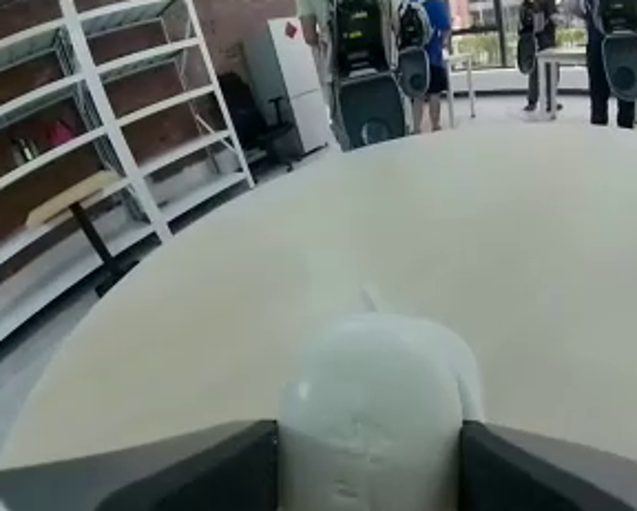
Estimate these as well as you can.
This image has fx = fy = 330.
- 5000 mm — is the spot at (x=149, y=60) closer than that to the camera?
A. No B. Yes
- B
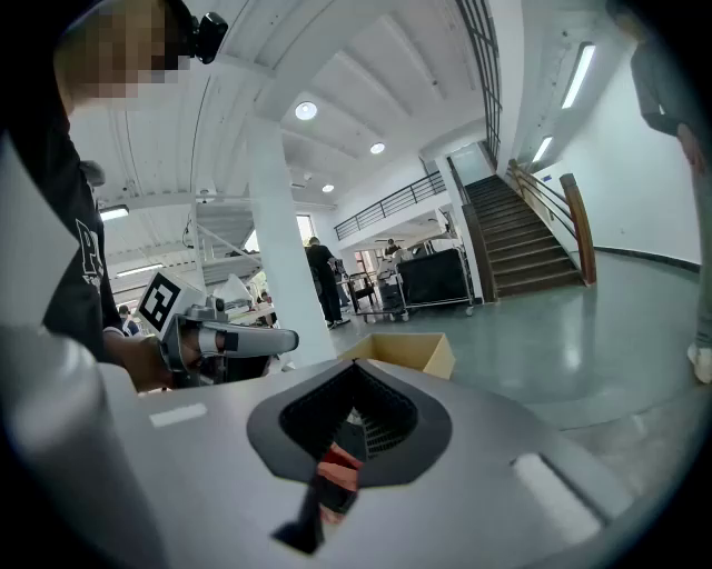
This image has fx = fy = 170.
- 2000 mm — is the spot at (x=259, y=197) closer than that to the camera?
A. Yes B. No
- A
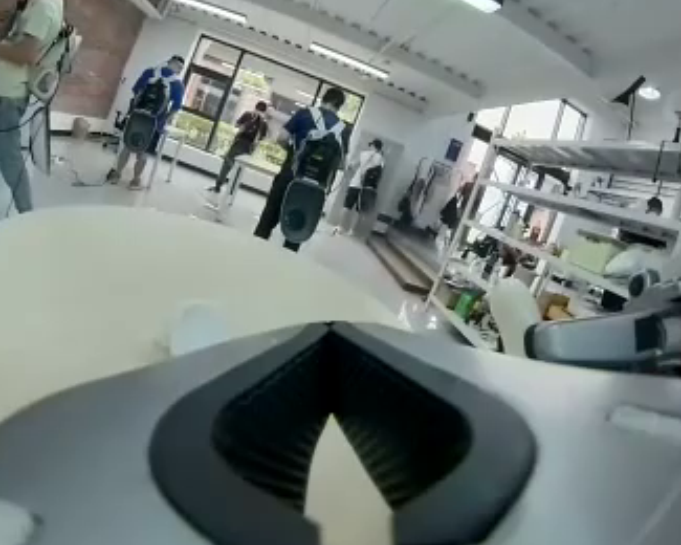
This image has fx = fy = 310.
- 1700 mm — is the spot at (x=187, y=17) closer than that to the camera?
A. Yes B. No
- B
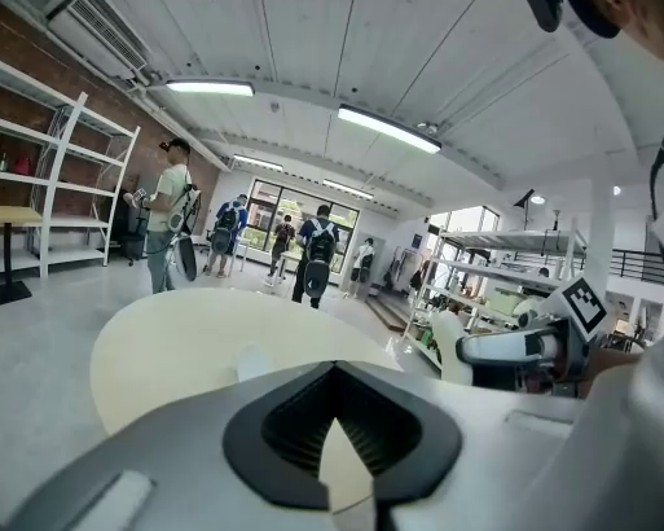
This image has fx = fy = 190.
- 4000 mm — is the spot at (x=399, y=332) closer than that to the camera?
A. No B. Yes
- B
